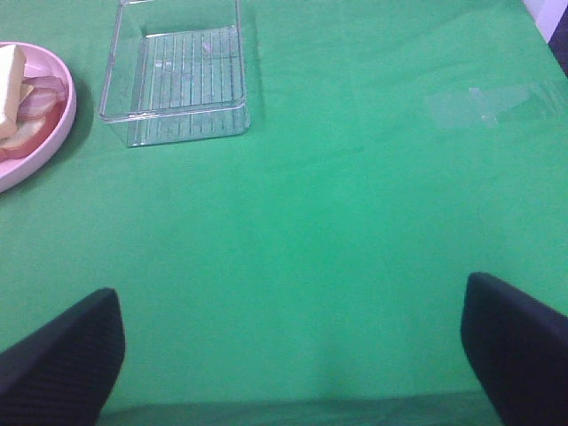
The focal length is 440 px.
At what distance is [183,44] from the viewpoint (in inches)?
19.83

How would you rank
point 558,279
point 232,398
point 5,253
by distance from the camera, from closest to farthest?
1. point 232,398
2. point 558,279
3. point 5,253

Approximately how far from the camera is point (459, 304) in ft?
1.059

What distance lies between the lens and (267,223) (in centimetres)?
37.0

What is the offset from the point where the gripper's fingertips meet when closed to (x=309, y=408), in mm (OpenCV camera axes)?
(16, 107, 173)

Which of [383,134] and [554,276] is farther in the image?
[383,134]

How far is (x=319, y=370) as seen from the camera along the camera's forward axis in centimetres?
30.5

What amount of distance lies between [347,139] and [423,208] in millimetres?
96

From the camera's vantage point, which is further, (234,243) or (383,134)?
(383,134)

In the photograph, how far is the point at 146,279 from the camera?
35.0 cm

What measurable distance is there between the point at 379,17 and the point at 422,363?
379 millimetres

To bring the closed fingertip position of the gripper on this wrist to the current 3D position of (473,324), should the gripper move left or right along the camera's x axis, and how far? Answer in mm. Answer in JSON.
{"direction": "right", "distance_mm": 48}

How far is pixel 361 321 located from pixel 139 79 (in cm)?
33.8

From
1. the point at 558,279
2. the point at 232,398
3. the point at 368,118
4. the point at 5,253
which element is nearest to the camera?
the point at 232,398

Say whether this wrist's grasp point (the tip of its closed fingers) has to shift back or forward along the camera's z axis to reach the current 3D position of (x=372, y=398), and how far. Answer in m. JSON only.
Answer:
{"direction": "forward", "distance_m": 0.174}

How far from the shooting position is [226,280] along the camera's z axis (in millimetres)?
345

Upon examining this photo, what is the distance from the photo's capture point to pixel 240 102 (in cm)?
39.9

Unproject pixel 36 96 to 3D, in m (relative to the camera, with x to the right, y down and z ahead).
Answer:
(-0.236, -0.096, 0.428)

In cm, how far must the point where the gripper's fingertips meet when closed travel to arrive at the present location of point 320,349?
20.8

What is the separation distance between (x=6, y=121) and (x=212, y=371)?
0.974 feet

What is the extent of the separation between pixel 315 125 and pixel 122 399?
27.8 cm

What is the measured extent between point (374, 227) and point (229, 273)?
122 millimetres

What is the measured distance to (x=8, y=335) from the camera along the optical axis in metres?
0.332

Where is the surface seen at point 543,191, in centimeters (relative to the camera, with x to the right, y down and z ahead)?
(21.4, -0.5, 37.0)

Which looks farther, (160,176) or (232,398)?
(160,176)

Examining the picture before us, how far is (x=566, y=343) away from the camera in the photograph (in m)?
0.082

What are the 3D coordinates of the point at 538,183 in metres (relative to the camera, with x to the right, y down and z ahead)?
(0.212, -0.012, 0.374)
